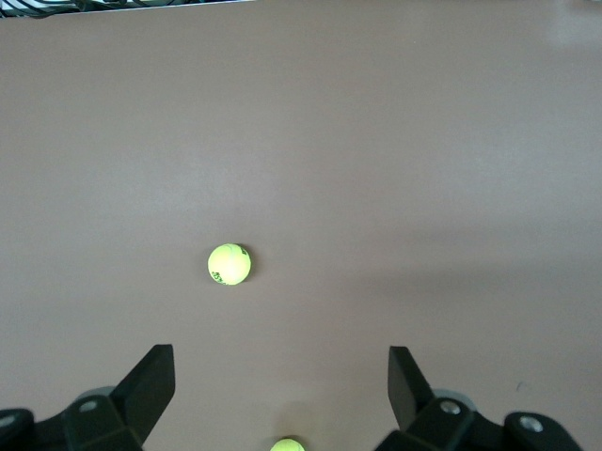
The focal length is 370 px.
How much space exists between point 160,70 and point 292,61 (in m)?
0.23

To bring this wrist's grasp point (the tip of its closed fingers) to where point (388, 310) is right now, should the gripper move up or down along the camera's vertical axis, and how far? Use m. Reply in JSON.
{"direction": "down", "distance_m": 0.079}

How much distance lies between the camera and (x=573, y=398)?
2.085 ft

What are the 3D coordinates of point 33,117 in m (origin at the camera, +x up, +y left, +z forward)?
(0.195, 0.472, 0.630)

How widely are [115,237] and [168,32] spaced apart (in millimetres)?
365

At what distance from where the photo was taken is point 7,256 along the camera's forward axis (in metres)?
0.65

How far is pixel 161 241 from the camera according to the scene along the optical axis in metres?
0.64

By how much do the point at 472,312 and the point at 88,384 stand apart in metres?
0.70

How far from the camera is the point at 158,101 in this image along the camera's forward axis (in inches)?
24.45

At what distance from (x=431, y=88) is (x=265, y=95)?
0.28 meters

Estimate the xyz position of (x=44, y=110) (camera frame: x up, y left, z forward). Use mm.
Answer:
(208, 451, 629)

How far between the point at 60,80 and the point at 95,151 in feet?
0.45

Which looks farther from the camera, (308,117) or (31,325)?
(31,325)

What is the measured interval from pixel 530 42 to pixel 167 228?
0.68 meters

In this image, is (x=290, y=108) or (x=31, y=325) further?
(x=31, y=325)

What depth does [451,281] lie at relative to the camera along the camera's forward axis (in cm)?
62.7

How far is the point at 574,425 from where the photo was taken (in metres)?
0.64

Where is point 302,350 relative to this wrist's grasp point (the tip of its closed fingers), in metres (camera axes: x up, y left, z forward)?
(-0.153, -0.008, 0.480)

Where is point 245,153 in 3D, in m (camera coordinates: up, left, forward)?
(0.130, 0.099, 0.623)

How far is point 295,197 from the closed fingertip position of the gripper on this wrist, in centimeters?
47.5

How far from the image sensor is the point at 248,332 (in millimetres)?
645

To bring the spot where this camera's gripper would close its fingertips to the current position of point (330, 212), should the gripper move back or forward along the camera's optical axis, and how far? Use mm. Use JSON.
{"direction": "forward", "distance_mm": 461}

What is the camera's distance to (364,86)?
0.61 meters

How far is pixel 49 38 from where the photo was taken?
2.038ft
